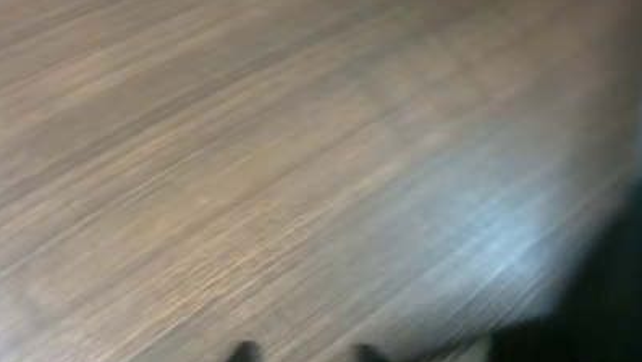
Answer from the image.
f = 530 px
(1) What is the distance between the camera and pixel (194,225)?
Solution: roughly 41.6 cm
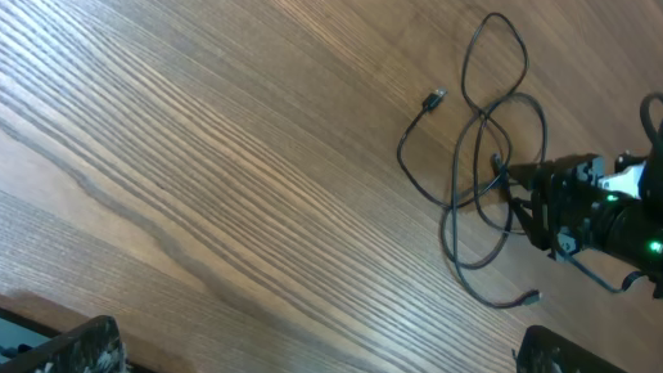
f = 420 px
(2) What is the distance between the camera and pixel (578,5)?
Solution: roughly 55.5 cm
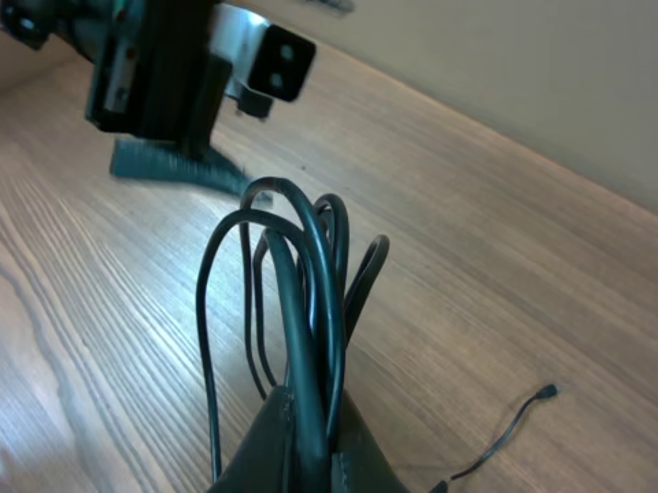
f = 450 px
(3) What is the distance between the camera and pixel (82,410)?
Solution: roughly 43.3 cm
